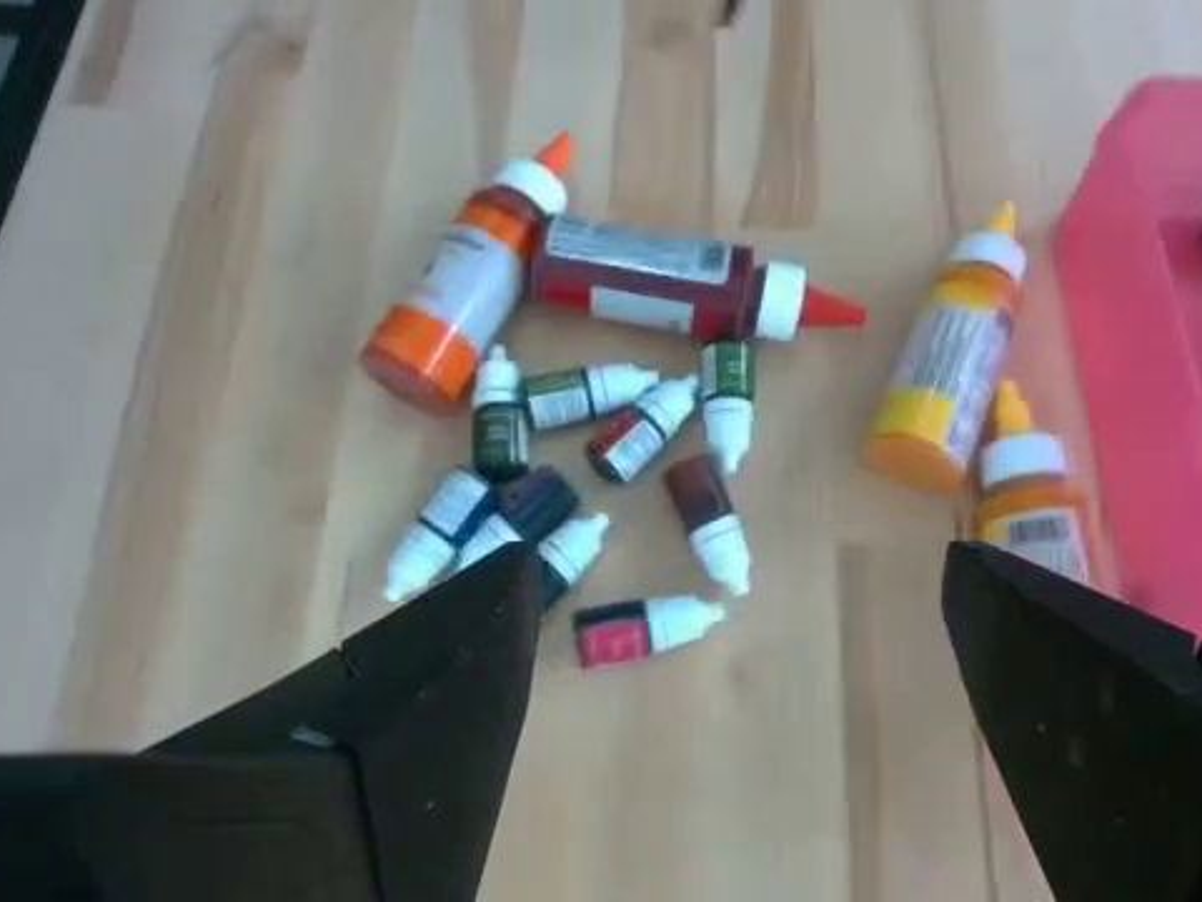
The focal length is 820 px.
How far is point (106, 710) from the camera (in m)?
0.252
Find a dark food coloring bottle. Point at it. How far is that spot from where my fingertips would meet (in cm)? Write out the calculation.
Where the fingertips would meet: pixel (764, 587), depth ≈ 10.9 cm
Dark food coloring bottle: pixel (634, 434), depth ≈ 27.8 cm
Ahead = object depth − fingertip depth = 27.8 − 10.9 = 16.9 cm
Right of the fingertips ≈ -2.8 cm
Down from the fingertips ≈ -2.3 cm
Total distance = √(ahead² + right² + down²) = √(16.9² + (-2.8)² + (-2.3)²) = 17.3 cm
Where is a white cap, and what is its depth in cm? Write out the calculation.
Position in the image: (524, 176)
Opposite edges: (504, 166), (567, 202)
Size in the image = √((567 − 504)² + (202 − 166)²) = 73 px
Actual size ≈ 2.6 cm
Depth = focal length × actual size ÷ size in the image = 820 × 2.6 ÷ 73 = 29.2 cm
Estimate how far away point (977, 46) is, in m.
0.370
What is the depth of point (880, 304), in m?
0.321
